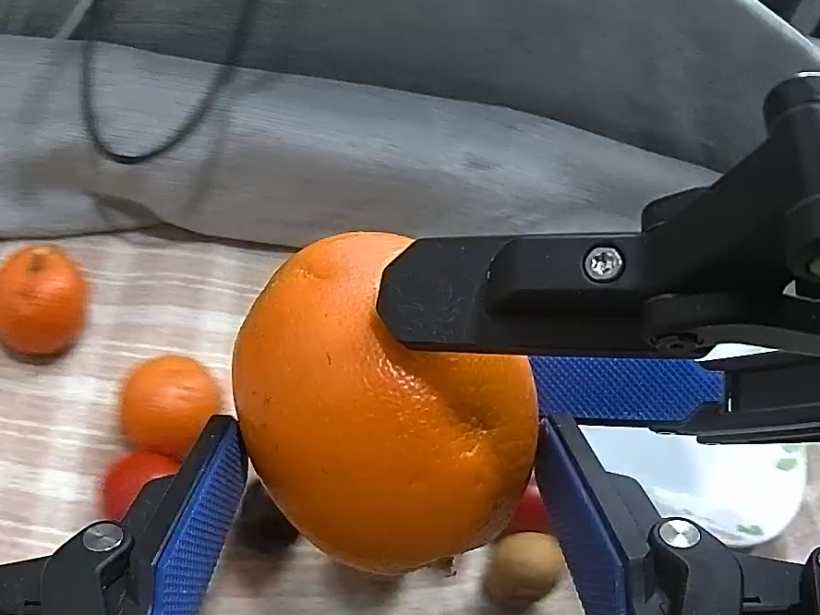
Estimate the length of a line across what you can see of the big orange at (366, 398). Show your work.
True span ≈ 6.7 cm
Edge pixels: (261, 292), (498, 531)
Span in the image = sqrt((498 - 261)^2 + (531 - 292)^2) = 337 px
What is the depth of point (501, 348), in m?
0.084
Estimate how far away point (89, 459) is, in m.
0.164
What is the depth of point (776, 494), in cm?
21.5
